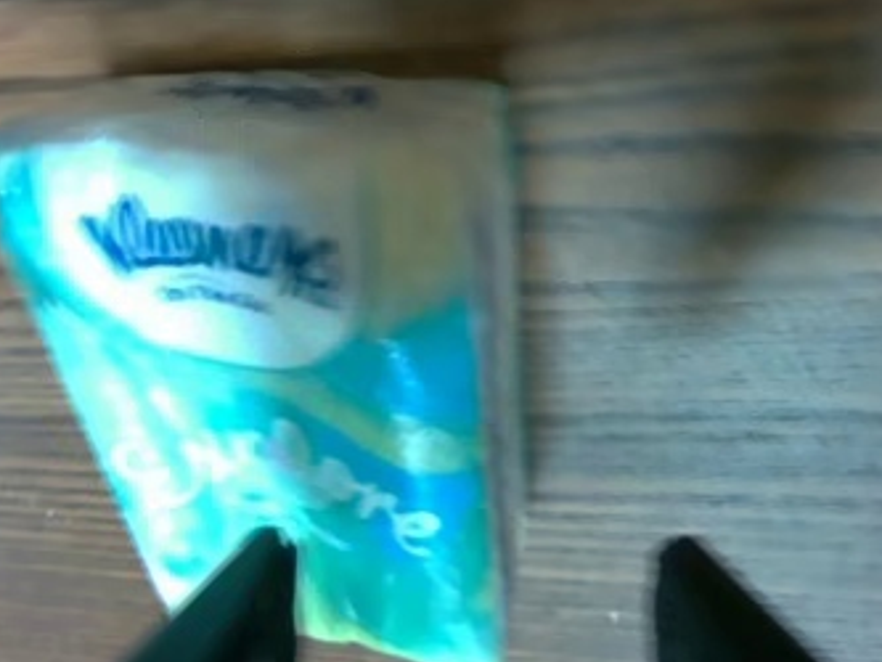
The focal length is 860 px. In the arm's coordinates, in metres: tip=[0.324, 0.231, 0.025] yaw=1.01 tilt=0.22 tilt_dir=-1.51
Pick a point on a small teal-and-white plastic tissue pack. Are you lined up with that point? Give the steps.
Small teal-and-white plastic tissue pack: pixel (284, 358)
Going straight down, the gripper lands at: (541, 393)
Offset right in the image ≈ -0.025 m
Offset up in the image ≈ 0.022 m
Image right, in the arm's axes = (cos(yaw), sin(yaw)) = (cos(1.01), sin(1.01)) = (0.532, 0.847)
Image up, in the arm's axes = (-sin(yaw), cos(yaw)) = (-0.847, 0.532)
Move = offset right × image right + offset up × image up = -0.025 × (0.532, 0.847) + 0.022 × (-0.847, 0.532) = (-0.032, -0.009) m
Target = tip + move = (0.324, 0.231) + (-0.032, -0.009) = (0.292, 0.222) m
Distance to move = √((-0.032)² + (-0.009)²) = 0.033 m
Lined up (within 0.02 m)? 0.033 ≥ 0.02, so no
